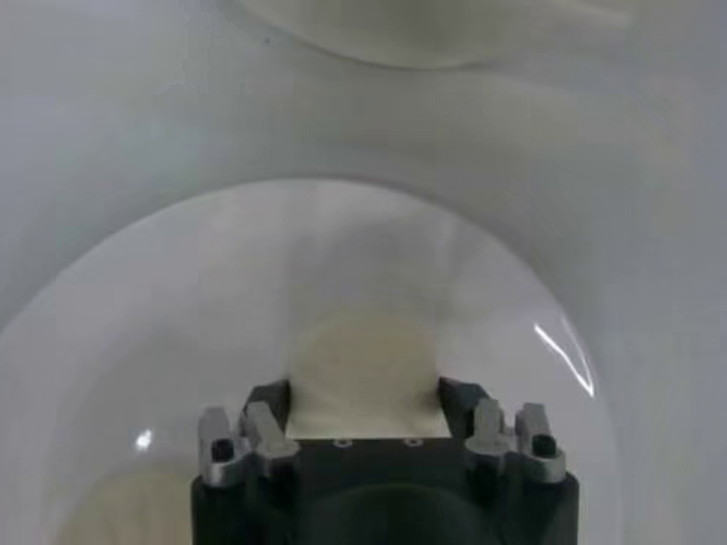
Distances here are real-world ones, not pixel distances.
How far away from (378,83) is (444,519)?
7.94 inches

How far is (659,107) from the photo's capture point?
297 millimetres

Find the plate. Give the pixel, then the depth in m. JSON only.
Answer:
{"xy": [59, 370], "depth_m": 0.191}

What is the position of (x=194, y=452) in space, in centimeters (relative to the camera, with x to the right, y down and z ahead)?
(-7.6, 8.1, 21.5)

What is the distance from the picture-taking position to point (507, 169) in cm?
26.7

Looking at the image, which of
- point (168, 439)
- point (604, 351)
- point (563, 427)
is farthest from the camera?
point (604, 351)

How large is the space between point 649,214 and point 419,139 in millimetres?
148

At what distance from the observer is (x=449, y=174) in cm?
25.8

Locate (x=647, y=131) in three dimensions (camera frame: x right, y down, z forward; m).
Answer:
(0.167, -0.083, 0.294)

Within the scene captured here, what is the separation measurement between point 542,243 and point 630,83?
11.2 centimetres

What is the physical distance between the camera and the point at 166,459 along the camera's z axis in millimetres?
212

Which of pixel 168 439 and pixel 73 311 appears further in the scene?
pixel 168 439

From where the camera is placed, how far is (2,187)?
0.201 m

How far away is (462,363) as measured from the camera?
24.7cm

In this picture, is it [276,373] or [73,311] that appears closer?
[73,311]

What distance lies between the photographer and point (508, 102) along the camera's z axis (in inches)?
10.59

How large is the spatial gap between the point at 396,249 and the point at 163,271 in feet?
0.335

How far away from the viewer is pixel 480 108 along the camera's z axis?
0.867 feet
